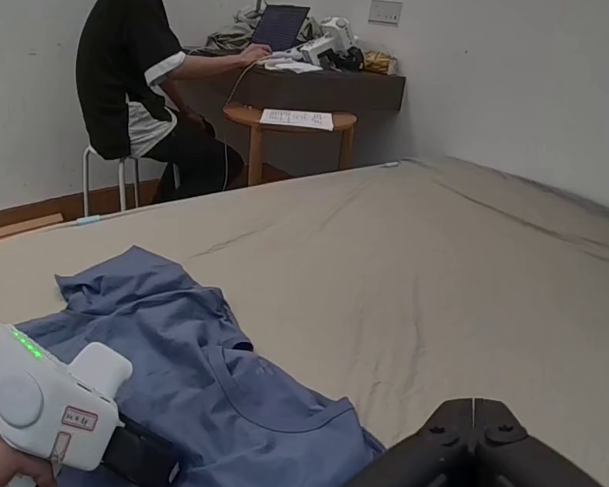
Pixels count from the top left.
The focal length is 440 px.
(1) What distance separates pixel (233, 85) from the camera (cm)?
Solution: about 147.1cm
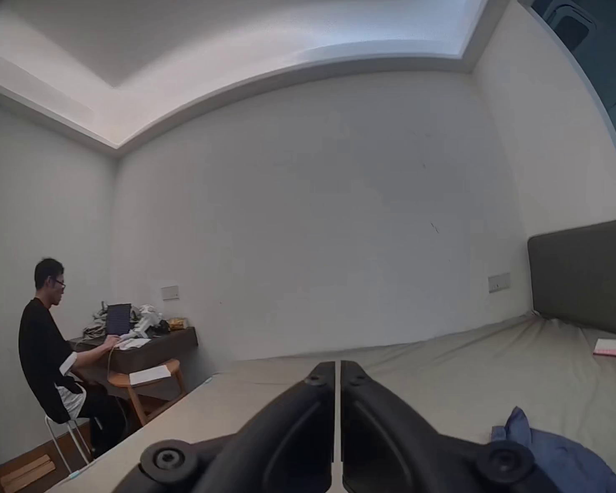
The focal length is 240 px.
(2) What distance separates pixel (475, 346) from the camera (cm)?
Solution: about 90.0cm
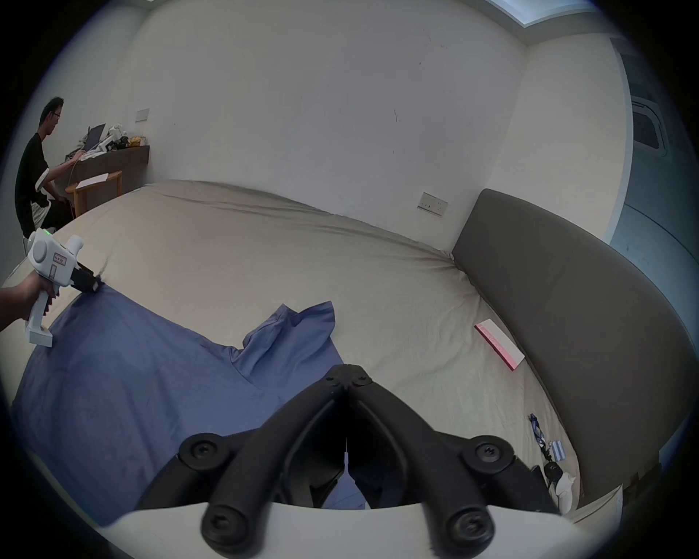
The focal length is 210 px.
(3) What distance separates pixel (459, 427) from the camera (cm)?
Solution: about 29.9cm
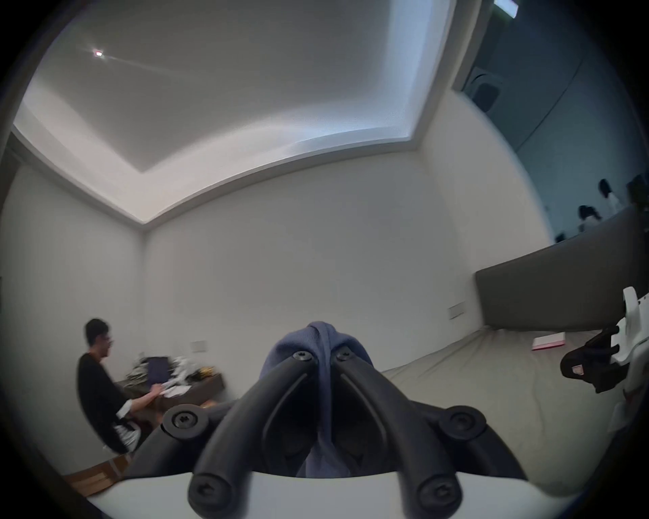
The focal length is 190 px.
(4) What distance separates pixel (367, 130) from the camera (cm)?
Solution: about 164.1cm
